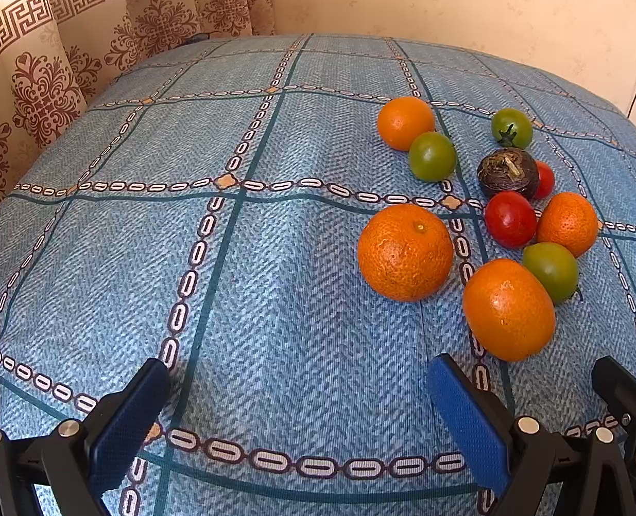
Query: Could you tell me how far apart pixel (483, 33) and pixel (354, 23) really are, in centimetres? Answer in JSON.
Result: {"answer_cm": 45.2}
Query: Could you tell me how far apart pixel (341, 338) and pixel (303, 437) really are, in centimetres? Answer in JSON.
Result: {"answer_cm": 4.0}
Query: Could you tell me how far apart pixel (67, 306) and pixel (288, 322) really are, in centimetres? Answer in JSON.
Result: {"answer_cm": 11.3}
